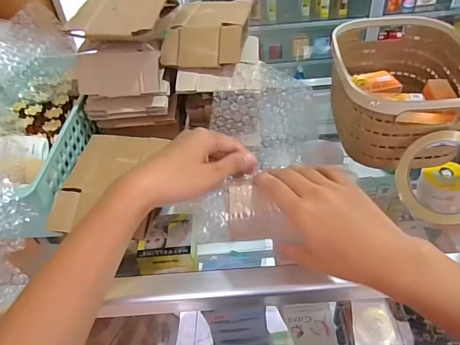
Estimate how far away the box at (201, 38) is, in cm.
46.3
